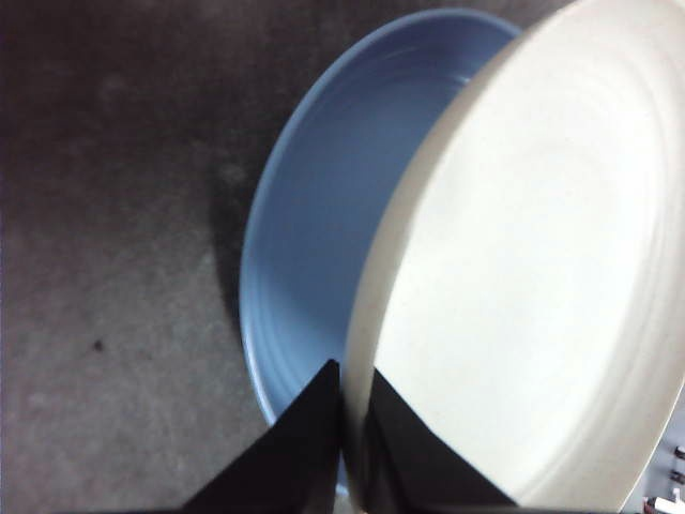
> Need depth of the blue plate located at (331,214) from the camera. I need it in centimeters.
About 18.5 cm.
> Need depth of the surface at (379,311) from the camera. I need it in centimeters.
About 9.0 cm.
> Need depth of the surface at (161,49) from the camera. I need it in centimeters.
About 15.0 cm.
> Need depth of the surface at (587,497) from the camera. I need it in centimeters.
About 20.4 cm.
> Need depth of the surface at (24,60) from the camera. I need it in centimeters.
About 13.1 cm.
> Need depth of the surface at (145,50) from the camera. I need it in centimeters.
About 14.7 cm.
